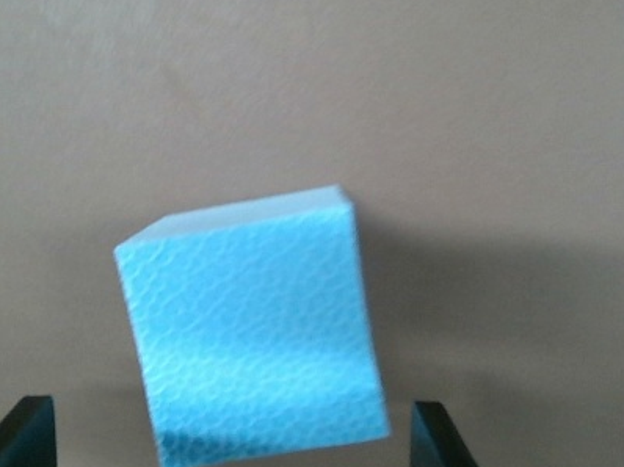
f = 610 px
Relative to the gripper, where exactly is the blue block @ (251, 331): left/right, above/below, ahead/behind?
Looks like 0.4cm right, 2.7cm up and 1.2cm back.

